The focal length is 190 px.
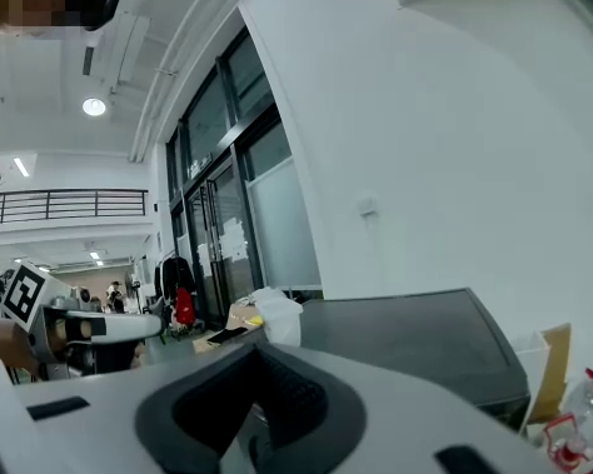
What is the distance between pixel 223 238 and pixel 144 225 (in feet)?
10.57

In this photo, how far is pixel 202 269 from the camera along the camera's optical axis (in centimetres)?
288.5

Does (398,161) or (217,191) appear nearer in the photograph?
(398,161)

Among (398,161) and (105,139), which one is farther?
(105,139)

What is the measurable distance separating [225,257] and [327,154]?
1868mm

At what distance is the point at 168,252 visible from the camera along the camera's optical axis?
338.5cm

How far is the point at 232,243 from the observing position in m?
2.29

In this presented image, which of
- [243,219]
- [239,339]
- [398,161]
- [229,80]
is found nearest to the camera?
[239,339]

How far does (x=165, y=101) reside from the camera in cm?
301.0

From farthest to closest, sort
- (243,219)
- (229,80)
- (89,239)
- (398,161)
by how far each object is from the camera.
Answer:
(89,239) > (229,80) > (243,219) > (398,161)

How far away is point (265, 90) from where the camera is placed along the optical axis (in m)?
1.96

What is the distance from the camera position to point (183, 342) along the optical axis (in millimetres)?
2315

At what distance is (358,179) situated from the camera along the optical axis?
1055mm

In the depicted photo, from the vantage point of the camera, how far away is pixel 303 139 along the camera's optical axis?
4.068 ft

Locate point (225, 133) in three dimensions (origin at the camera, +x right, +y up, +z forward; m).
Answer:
(-0.962, 1.530, 2.427)

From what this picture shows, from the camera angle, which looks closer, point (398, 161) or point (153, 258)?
point (398, 161)

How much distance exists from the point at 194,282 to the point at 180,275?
29.1 centimetres

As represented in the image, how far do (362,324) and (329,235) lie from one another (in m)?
0.76

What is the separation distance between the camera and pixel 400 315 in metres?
0.46

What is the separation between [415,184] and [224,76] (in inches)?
124.52

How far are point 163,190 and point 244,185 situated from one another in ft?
9.45

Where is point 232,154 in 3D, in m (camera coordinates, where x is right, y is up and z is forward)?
(-0.764, 1.043, 2.156)

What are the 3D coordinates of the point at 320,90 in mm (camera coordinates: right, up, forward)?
(201, 974, 1121)
